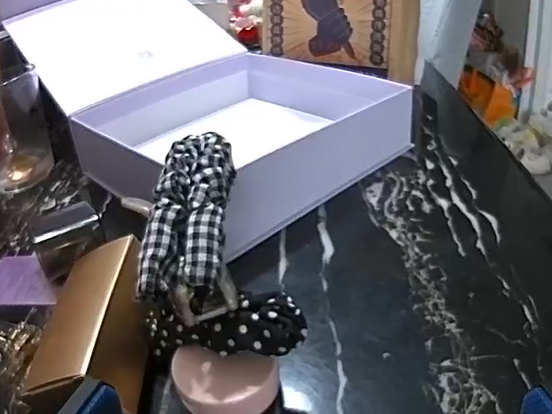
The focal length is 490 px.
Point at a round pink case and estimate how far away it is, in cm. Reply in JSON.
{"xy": [226, 389], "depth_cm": 20.1}
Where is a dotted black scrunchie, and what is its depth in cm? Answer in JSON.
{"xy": [246, 326], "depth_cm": 19.8}
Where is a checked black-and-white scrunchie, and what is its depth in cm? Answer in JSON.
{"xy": [177, 215], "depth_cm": 20.2}
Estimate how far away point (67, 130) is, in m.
0.515
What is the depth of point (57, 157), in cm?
46.0
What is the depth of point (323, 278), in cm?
29.2
